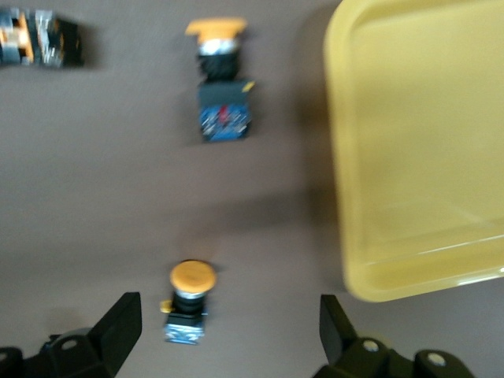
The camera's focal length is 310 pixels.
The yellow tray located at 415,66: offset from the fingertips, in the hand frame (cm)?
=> To get to the yellow tray located at 415,66: 14.0 centimetres to the right, 14.8 centimetres up and 9.3 centimetres forward.
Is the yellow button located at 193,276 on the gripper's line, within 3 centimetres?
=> No
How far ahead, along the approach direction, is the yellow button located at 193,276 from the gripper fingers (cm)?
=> Approximately 11.1 centimetres.
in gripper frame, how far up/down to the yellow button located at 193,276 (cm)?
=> In the gripper frame, the vertical correction needed to align with the yellow button located at 193,276 is 3.1 centimetres down.
